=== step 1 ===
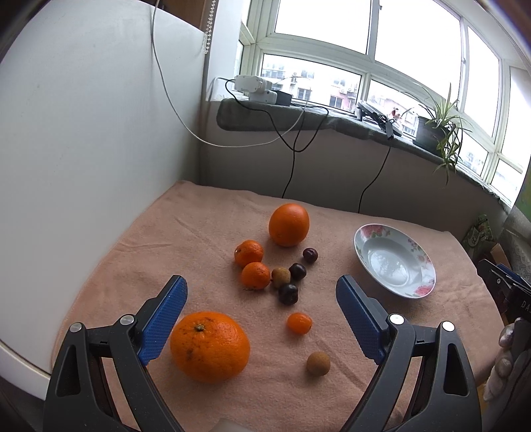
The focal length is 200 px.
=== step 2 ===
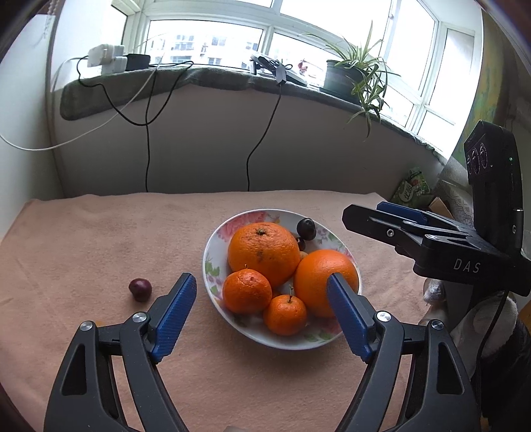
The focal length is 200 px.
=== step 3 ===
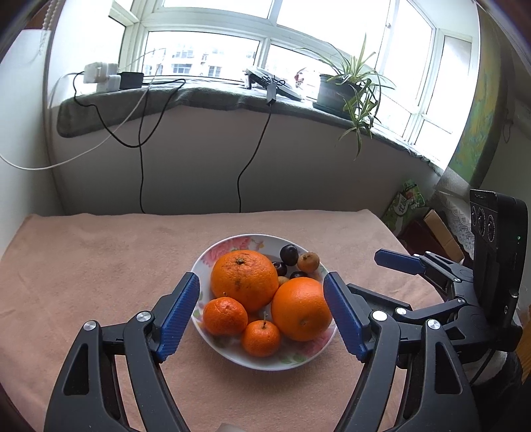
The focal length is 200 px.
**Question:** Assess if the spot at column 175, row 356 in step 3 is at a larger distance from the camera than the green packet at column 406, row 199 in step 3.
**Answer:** no

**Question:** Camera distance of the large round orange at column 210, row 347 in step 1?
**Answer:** About 0.131 m from the camera.

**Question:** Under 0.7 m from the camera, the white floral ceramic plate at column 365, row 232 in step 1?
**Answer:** yes

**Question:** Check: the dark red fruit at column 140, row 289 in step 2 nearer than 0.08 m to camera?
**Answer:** no

